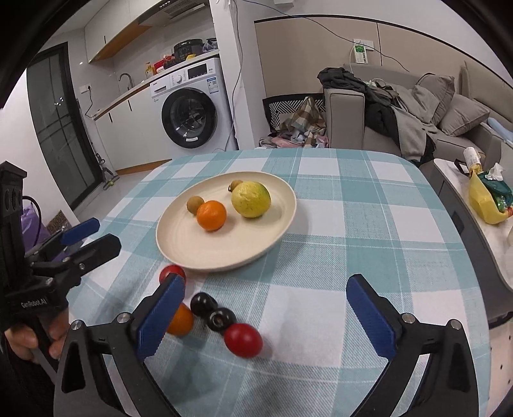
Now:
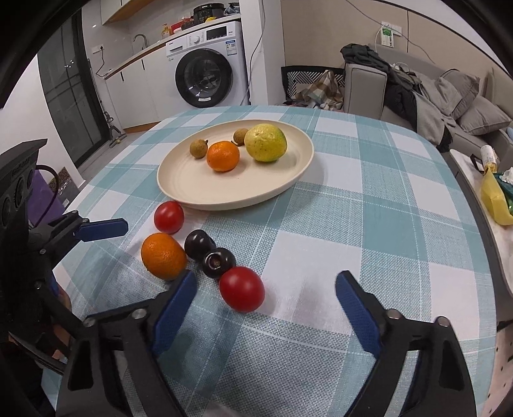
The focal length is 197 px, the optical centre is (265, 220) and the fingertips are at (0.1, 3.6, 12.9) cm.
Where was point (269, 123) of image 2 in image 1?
[252, 176]
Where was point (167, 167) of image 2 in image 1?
[164, 229]
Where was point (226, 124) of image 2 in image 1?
[213, 179]
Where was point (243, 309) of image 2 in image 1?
[246, 355]
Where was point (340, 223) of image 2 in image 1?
[325, 270]
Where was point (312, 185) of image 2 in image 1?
[297, 236]
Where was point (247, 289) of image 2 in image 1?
[247, 340]
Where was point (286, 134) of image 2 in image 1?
[269, 187]
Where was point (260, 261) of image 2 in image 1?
[256, 315]
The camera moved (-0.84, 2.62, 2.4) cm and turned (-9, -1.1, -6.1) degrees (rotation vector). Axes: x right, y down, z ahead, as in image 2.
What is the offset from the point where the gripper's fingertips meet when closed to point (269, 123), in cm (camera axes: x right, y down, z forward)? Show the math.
In image 1: (252, 176)
Lens distortion: too large to triangulate
Depth ≈ 28.8 cm
Right of the camera ≈ 0.6 cm
Down from the camera ≈ -15.7 cm
From the fingertips = (right, down, depth) - fingertips = (0.6, -15.7, 28.8) - (0.1, 3.6, 12.9) = (0.5, -19.3, 15.9) cm
Between the fingers? no
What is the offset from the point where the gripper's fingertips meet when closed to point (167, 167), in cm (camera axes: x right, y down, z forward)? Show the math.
In image 1: (164, 229)
Lens distortion: too large to triangulate
Depth ≈ 23.3 cm
Right of the camera ≈ -13.2 cm
Down from the camera ≈ -7.2 cm
From the fingertips = (right, down, depth) - fingertips = (-13.2, -7.2, 23.3) - (0.1, 3.6, 12.9) = (-13.3, -10.8, 10.4) cm
Between the fingers? no
